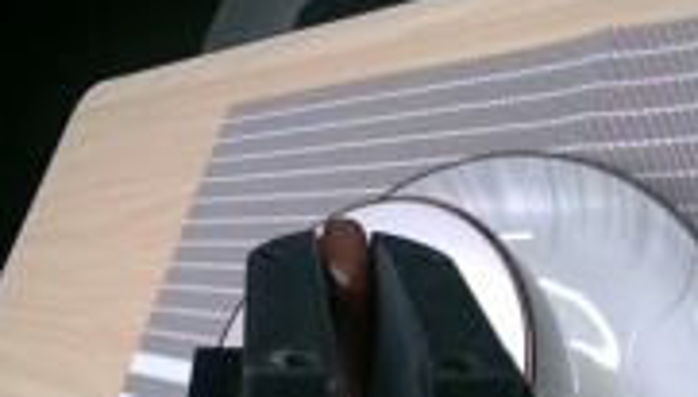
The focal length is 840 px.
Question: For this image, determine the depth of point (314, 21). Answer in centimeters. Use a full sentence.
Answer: Point (314, 21) lies at roughly 159.0cm from the camera.

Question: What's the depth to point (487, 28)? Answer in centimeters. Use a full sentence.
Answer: Point (487, 28) appears at a camera distance of 37.4cm.

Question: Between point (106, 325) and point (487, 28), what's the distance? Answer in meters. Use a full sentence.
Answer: Taking depth into account, point (106, 325) and point (487, 28) are 0.257m apart.

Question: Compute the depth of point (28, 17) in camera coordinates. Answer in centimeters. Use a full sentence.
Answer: Measured from the camera, point (28, 17) is 114.3cm away.

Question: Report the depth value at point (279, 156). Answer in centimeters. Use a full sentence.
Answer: Point (279, 156) lies at roughly 42.6cm from the camera.

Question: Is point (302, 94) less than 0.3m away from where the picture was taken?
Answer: no

